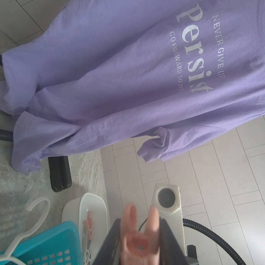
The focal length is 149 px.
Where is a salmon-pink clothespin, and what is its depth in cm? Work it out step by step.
Pixel: (139, 244)
Endpoints: (120, 234), (158, 234)
Size in the image = 158 - 120 = 38 px
Physical size ~ 2.1 cm
Depth = focal length * physical size / size in the image = 149 * 2.1 / 38 = 8.2 cm
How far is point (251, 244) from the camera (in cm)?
63.9
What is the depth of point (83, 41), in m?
0.303
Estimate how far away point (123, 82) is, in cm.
33.0
